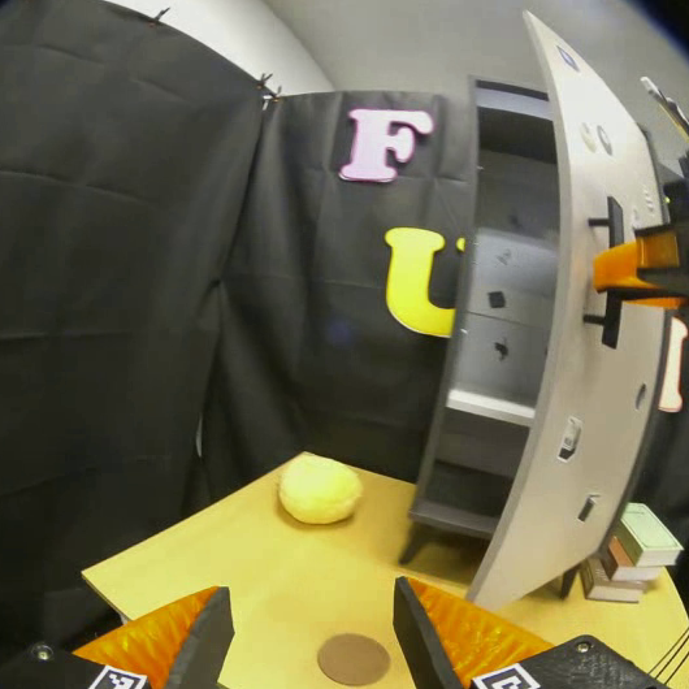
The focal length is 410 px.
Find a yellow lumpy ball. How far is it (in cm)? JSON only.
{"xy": [317, 481], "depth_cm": 79.6}
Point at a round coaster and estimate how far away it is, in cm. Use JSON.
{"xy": [351, 657], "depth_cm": 44.2}
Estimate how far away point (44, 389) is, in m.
0.890
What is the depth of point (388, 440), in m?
1.127
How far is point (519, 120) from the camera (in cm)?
48.8
